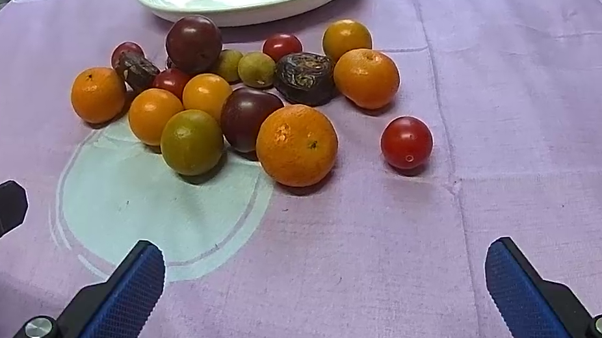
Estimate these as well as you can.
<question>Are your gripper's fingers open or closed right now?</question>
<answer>Your gripper's fingers are open, with a wide gap between them.</answer>
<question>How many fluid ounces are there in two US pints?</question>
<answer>Two US pints make 32 US fluid ounces.</answer>
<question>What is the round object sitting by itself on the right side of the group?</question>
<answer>A red cherry tomato</answer>
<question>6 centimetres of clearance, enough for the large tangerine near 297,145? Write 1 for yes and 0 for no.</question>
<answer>1</answer>
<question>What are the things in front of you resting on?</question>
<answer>A light purple cloth</answer>
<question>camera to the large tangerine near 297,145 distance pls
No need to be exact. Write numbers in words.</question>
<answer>Twenty-one centimetres.</answer>
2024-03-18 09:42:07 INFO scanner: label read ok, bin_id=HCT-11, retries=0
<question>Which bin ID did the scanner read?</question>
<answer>The scanner read bin ID HCT-11.</answer>
